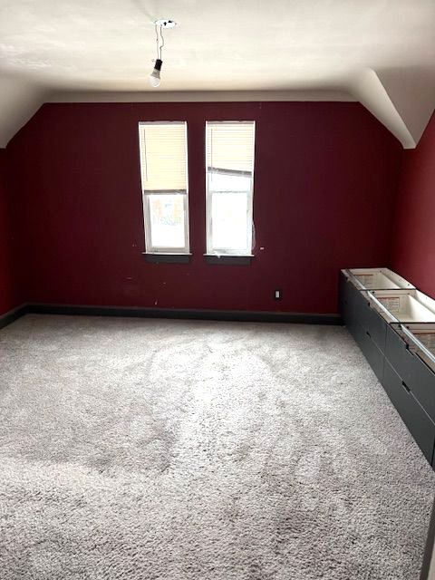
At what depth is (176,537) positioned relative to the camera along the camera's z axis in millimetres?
1942

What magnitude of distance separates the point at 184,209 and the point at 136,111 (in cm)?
116

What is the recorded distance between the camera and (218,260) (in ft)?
15.5

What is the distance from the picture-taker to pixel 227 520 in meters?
2.04

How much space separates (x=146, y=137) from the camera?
451 centimetres

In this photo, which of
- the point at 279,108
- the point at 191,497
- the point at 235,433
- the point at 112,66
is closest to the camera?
the point at 191,497

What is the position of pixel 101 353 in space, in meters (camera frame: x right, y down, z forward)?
(-1.13, 0.62, 3.99)

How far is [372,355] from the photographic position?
11.4 feet

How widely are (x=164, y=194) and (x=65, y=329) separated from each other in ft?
6.22

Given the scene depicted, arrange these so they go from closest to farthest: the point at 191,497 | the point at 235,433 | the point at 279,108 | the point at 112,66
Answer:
1. the point at 191,497
2. the point at 235,433
3. the point at 112,66
4. the point at 279,108

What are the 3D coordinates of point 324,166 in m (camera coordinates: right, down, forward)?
(1.15, -1.32, 4.36)

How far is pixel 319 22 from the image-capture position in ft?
7.55

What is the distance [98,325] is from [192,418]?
7.28ft

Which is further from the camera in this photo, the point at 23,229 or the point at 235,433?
the point at 23,229

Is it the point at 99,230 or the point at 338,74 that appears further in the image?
the point at 99,230

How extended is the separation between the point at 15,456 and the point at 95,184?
309 centimetres

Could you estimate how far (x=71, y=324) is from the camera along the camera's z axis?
15.6 ft

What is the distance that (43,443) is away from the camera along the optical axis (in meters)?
2.64

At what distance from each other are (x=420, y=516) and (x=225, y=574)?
1.03m

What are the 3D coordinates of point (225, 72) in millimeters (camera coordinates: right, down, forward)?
(65, -1851, 3469)

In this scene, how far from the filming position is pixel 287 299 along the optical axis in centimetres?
478

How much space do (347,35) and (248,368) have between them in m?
2.60
